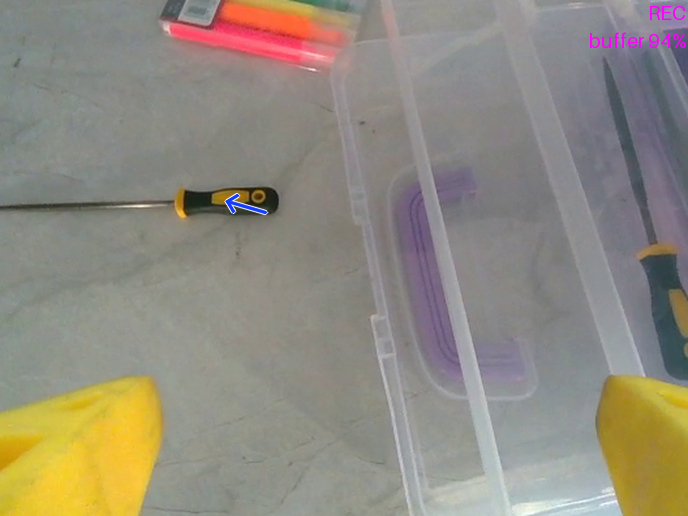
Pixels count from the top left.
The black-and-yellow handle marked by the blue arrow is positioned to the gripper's left.
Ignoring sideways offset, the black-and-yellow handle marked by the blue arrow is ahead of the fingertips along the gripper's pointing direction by 210 millimetres.
